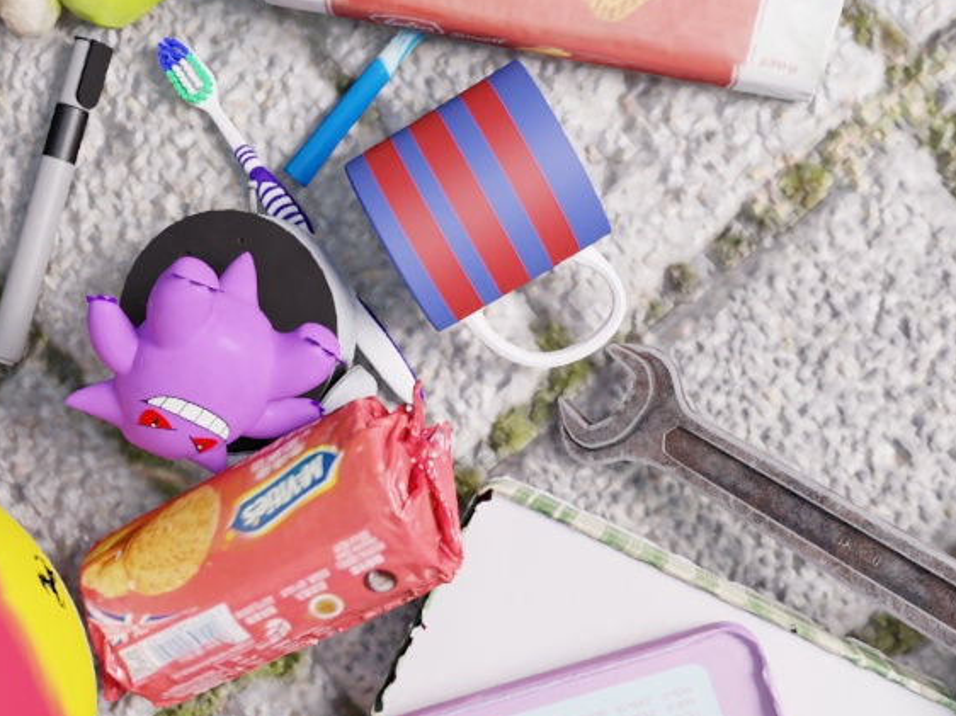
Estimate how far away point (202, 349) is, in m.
0.566
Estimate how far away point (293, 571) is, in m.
0.568
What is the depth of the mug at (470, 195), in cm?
60.4
